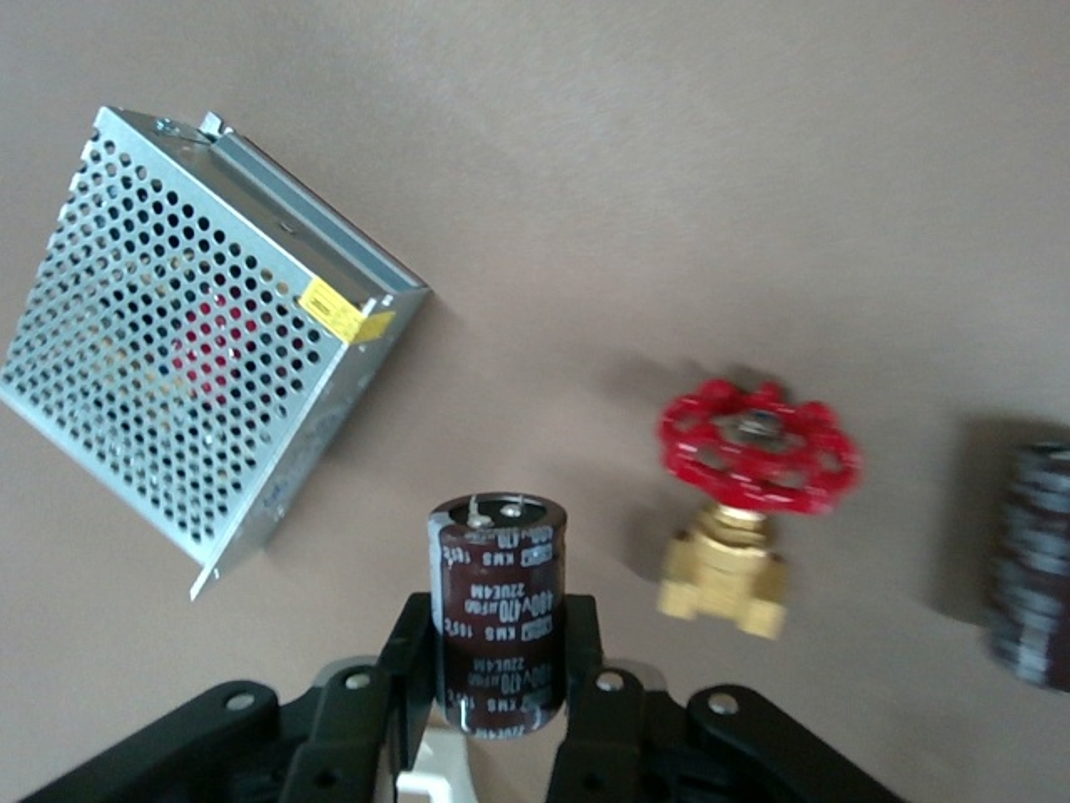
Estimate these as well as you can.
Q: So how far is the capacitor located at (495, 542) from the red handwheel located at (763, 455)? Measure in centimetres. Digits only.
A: 7.3
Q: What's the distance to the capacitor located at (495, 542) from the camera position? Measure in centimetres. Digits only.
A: 13.0
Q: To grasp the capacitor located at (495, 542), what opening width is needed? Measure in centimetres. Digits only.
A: 2.8
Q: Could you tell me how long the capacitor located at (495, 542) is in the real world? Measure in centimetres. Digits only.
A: 5.2
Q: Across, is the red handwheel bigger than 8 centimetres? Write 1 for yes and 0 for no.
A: 0
